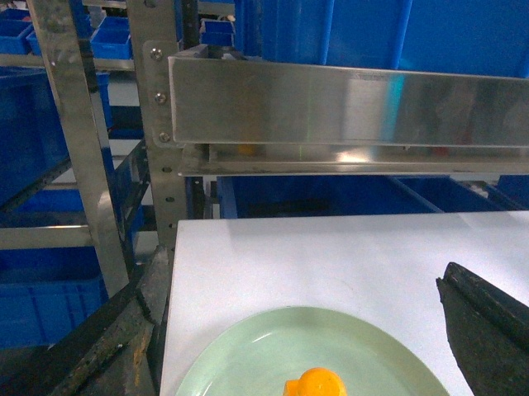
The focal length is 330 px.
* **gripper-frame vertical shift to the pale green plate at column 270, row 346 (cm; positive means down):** 15.1
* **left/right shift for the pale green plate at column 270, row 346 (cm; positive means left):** 0.9
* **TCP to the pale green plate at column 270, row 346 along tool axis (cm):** 8.7
